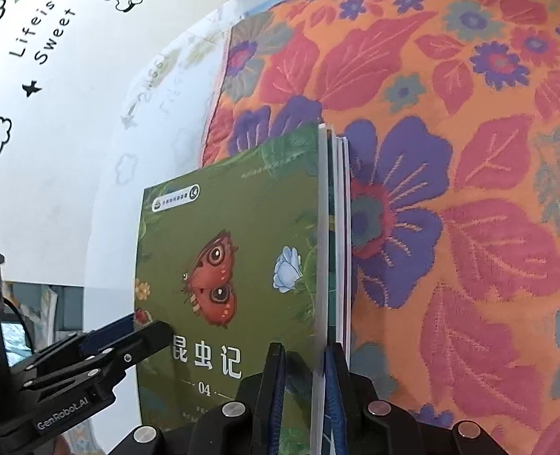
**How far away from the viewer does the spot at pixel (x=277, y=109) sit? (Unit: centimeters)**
20.8 cm

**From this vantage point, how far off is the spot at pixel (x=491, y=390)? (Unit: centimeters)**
9.1 cm

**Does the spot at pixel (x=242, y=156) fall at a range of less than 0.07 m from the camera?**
no

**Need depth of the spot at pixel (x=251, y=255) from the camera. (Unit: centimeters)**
14.6 cm

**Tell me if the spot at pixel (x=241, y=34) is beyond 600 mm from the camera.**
no

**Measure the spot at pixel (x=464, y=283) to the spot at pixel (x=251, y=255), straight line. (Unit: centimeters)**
10.5 cm

